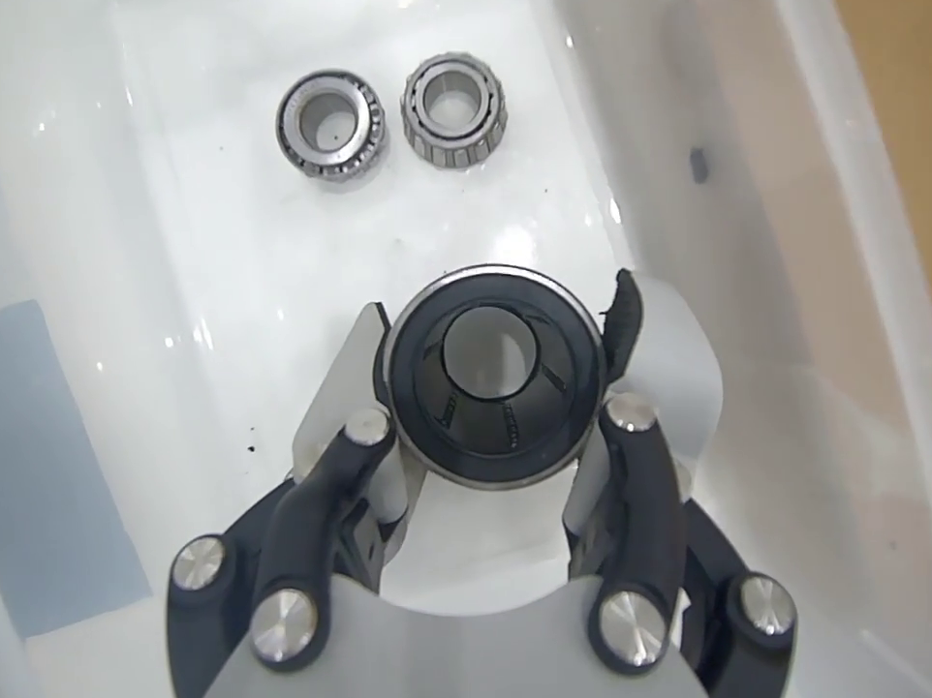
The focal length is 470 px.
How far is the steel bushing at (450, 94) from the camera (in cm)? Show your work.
True span ≈ 3.8 cm
Edges: (444, 53), (463, 167)
Span in the image = √((463 − 444)² + (167 − 53)²) = 116 px
Distance = focal length × true span ÷ span in the image = 470 × 3.8 ÷ 116 = 15.4 cm
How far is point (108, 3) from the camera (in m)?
0.175
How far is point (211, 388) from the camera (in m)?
0.175
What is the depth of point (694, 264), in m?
0.137
